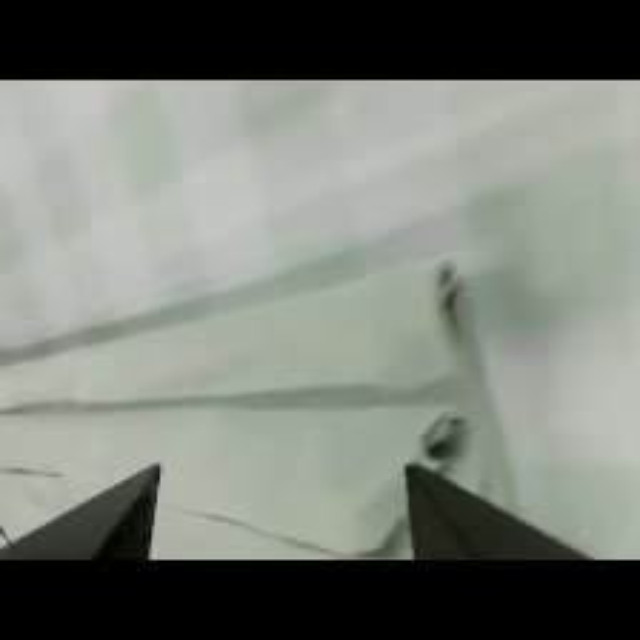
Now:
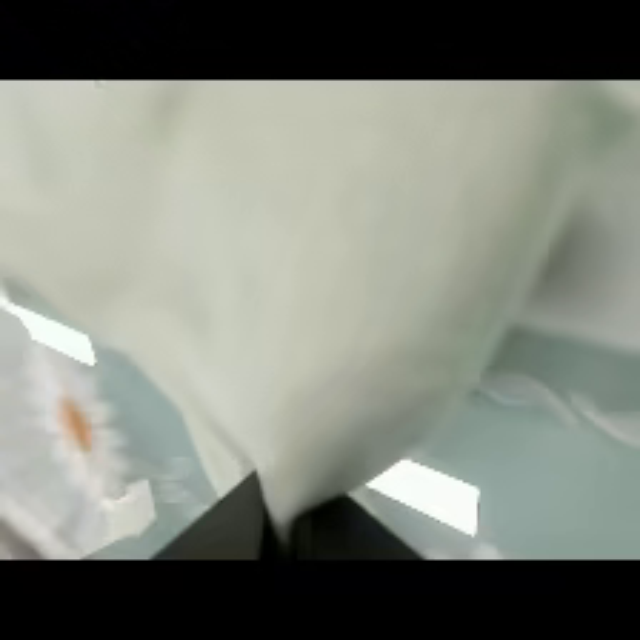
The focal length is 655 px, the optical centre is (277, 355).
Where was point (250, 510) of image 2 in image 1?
on the gripper
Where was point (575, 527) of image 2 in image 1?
out of view
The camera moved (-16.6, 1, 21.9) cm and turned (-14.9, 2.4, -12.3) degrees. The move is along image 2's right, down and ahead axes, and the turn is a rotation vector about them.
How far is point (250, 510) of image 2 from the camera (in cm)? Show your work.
In image 1: it moves with the camera, so can't triangulate
Depth ≈ 15.7 cm
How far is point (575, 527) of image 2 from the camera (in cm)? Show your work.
In image 1: out of view, so can't triangulate
Depth ≈ 19.3 cm
